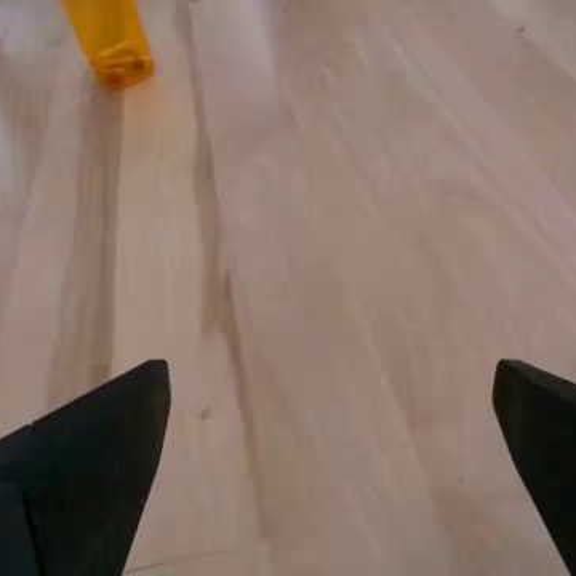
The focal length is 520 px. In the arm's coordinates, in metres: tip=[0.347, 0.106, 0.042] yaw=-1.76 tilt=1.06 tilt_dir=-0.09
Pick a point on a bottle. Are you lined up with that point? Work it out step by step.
Bottle: at (103, 29)
Where the gripper would land if lowered vertically: (346, 474)
Gap right in the image ≈ -0.117 m
Gap up in the image ≈ 0.247 m
Image right, in the arm's axes = (cos(yaw), sin(yaw)) = (cos(-1.76), sin(-1.76)) = (-0.188, -0.982)
Image up, in the arm's axes = (-sin(yaw), cos(yaw)) = (0.982, -0.188)
Move = gap right × image right + gap up × image up = -0.117 × (-0.188, -0.982) + 0.247 × (0.982, -0.188) = (0.265, 0.068) m
New position = tip + move = (0.347, 0.106) + (0.265, 0.068) = (0.612, 0.174) m
Distance to move = √(0.265² + 0.068²) = 0.274 m
Lined up (within 0.02 m)? 0.274 ≥ 0.02, so no
